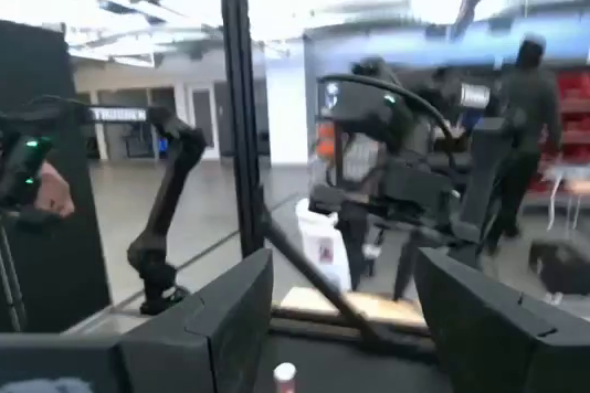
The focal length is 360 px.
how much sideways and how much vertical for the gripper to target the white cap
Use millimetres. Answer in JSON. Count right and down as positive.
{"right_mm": -47, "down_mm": 343}
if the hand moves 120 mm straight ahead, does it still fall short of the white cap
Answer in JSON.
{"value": true}
